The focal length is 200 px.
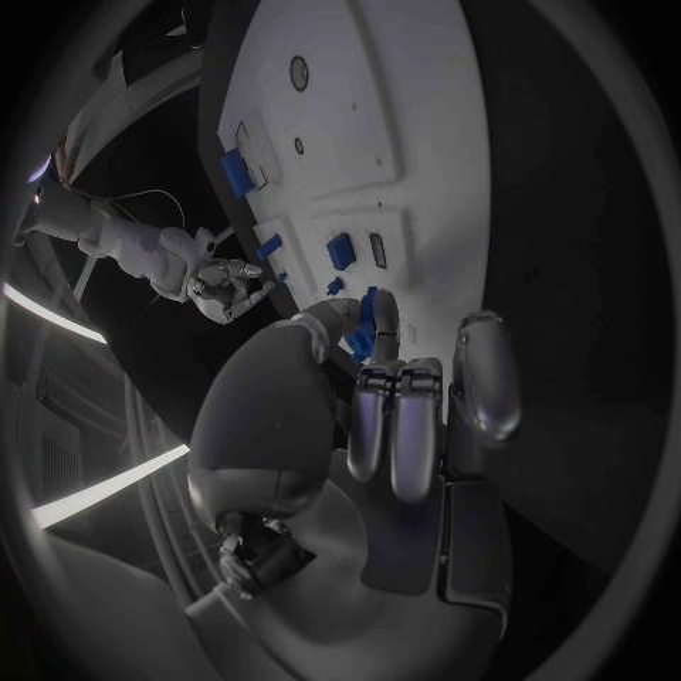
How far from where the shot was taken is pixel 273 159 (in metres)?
0.173

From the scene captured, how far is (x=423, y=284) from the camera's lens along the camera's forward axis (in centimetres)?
13.8

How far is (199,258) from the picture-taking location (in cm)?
31.1

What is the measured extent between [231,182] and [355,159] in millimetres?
232

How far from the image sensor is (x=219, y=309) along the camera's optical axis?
0.326m

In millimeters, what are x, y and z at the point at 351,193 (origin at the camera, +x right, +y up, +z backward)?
(6, 94, -137)

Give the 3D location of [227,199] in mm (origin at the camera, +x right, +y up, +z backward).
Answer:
(-337, 331, -447)

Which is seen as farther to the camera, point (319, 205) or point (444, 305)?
point (319, 205)

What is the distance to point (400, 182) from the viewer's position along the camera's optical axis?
10.2 cm

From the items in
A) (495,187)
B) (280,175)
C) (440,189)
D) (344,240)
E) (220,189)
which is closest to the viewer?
(495,187)

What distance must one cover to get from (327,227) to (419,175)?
0.102 m

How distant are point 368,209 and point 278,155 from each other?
0.131 m

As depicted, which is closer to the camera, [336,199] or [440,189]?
[440,189]

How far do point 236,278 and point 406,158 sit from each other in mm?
339

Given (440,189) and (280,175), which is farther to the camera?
(280,175)

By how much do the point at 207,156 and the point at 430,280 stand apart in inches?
25.13

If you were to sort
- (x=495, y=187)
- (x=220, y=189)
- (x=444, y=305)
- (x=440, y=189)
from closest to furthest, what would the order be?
1. (x=495, y=187)
2. (x=440, y=189)
3. (x=444, y=305)
4. (x=220, y=189)

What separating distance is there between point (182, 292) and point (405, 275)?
41.2 cm

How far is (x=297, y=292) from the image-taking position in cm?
40.0

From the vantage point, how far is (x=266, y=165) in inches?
6.73

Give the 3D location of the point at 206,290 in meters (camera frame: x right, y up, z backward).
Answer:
(-0.264, 0.079, -0.313)

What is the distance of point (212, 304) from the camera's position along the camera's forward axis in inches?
12.51

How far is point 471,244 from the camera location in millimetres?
92
